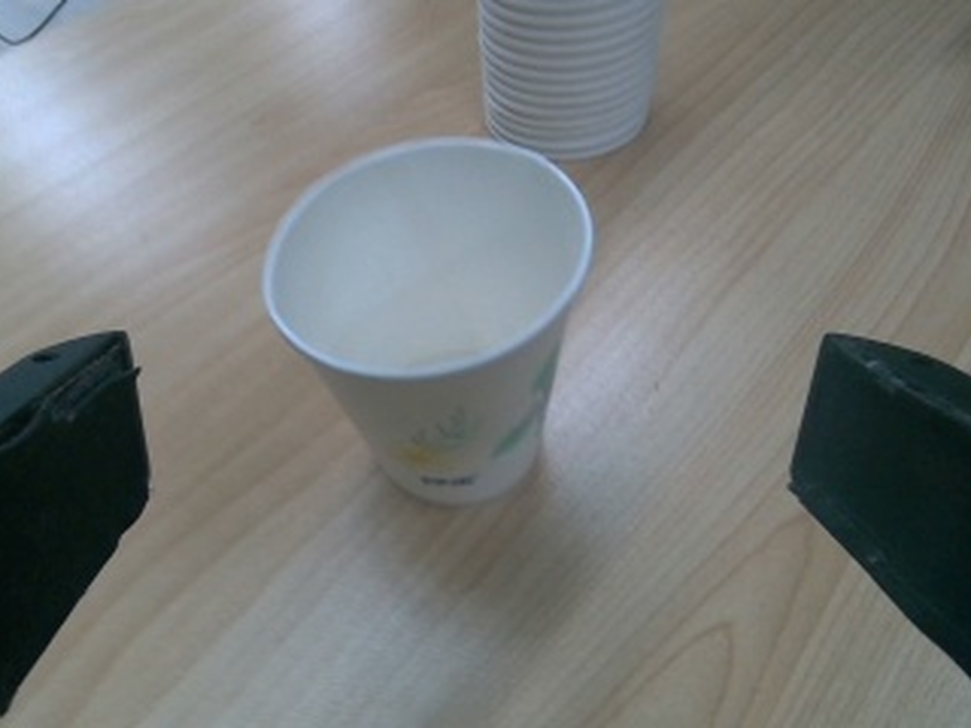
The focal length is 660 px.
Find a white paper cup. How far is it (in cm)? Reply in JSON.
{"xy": [429, 256], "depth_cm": 18.4}
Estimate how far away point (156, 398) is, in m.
0.229
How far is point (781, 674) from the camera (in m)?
0.156
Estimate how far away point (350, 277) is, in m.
0.175
